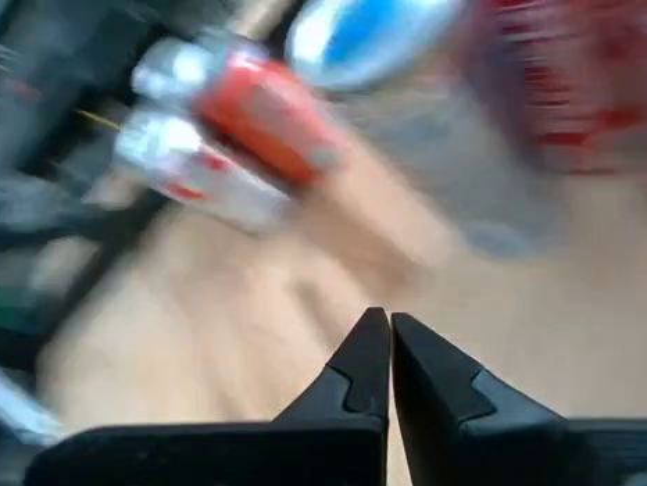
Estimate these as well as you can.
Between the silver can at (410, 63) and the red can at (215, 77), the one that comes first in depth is the silver can.
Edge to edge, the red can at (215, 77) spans 0.062m.
